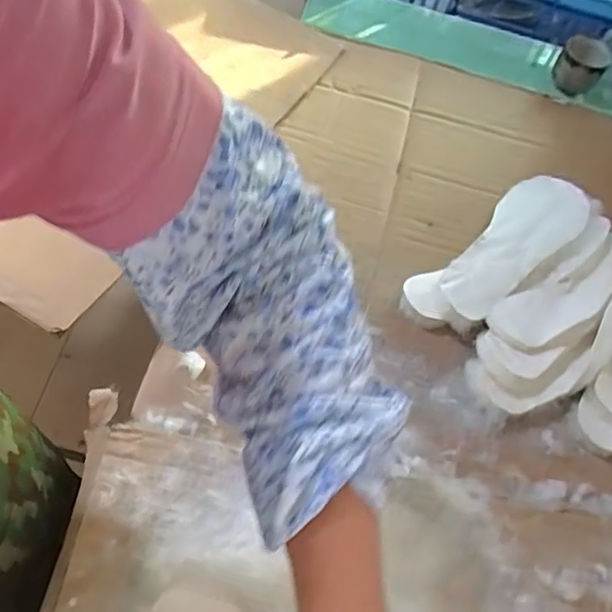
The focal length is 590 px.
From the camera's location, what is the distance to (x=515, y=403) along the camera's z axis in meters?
0.570

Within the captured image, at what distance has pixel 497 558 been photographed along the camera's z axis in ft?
1.446

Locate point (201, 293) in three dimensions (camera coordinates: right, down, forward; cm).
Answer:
(-5.2, -0.3, 28.6)

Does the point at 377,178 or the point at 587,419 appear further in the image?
the point at 377,178

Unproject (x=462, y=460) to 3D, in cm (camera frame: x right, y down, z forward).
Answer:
(13.9, 14.4, 53.0)

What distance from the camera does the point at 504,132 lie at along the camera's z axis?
81.7 centimetres

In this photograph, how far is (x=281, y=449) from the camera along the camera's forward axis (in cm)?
25.1

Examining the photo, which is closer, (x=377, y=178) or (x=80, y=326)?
(x=377, y=178)

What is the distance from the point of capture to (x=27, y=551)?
1.521 ft

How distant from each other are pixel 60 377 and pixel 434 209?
0.977m

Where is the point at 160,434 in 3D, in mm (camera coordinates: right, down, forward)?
(-125, 112, 482)

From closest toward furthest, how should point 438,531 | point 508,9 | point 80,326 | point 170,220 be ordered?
1. point 170,220
2. point 438,531
3. point 508,9
4. point 80,326

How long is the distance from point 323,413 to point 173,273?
0.089 meters

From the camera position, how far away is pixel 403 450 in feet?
1.718

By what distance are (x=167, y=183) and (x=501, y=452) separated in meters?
0.434

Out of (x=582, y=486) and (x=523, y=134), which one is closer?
(x=582, y=486)

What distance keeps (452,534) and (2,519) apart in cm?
35.5

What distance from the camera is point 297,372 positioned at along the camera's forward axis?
0.264 metres

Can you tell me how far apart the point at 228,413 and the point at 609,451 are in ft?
1.448

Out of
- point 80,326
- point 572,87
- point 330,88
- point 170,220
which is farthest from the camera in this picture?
point 80,326

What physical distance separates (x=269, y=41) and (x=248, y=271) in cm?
66.9

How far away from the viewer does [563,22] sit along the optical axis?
3.157ft

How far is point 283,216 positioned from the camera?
0.911 feet
